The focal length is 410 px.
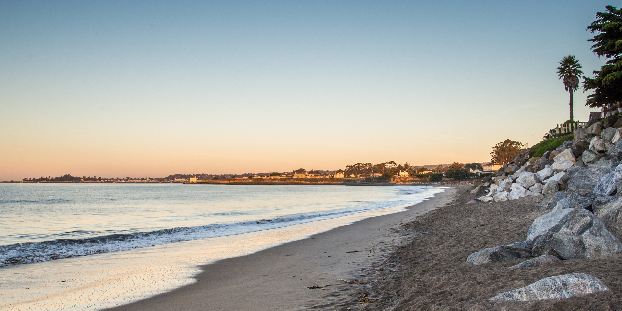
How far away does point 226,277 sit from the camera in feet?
26.0

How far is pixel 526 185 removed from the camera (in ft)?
70.4

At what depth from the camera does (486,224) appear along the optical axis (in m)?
12.3

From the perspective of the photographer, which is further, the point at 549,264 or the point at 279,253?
the point at 279,253

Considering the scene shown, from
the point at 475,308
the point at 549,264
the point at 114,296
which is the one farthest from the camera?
the point at 114,296

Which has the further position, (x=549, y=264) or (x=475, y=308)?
(x=549, y=264)

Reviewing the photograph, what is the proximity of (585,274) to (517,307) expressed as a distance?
983mm

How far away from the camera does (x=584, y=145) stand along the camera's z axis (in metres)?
21.2

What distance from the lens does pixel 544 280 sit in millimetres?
4245

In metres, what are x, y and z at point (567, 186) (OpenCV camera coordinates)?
(9.99, 1.22, 15.15)

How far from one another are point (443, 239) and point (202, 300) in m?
6.74

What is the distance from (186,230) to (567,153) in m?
19.4

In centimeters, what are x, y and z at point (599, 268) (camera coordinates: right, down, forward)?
(370, 145, 492)

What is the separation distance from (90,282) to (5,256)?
17.5ft

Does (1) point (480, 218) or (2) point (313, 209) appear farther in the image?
(2) point (313, 209)

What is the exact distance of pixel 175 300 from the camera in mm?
6287

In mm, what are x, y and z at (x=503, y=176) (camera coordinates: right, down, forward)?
(15694, 1694, 32167)

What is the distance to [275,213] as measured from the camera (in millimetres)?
28282

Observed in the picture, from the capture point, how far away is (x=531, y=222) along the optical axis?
1088 centimetres

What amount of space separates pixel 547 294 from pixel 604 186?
7710 millimetres

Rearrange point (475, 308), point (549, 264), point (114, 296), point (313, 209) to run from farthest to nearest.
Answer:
point (313, 209), point (114, 296), point (549, 264), point (475, 308)

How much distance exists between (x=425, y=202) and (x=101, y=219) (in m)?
23.7

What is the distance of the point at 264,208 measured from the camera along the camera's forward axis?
33389 millimetres
